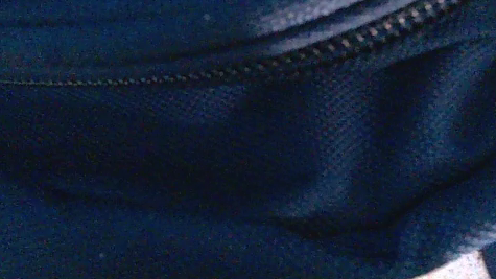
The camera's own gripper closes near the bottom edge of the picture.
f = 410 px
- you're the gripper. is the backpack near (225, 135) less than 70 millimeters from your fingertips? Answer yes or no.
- Yes.
